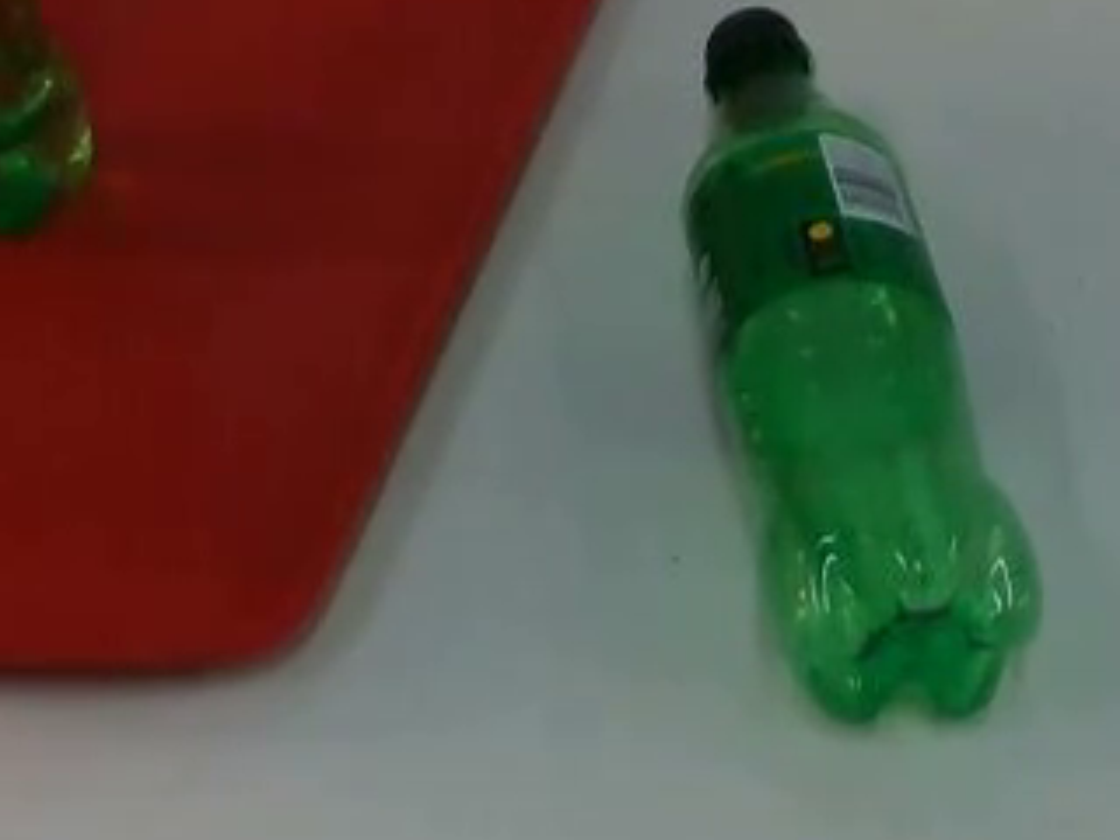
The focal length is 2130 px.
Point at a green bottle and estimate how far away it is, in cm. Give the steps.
Pixel: (897, 554)
Edge pixels: (729, 405), (954, 328)
Apparent span = √((954 − 729)² + (405 − 328)²) = 238 px
Physical span ≈ 5.7 cm
Depth = focal length × physical span ÷ apparent span = 2130 × 5.7 ÷ 238 = 51.0 cm
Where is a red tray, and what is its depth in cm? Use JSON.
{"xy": [96, 446], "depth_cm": 55.8}
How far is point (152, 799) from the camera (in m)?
0.487
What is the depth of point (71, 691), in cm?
50.8
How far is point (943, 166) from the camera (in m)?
0.627
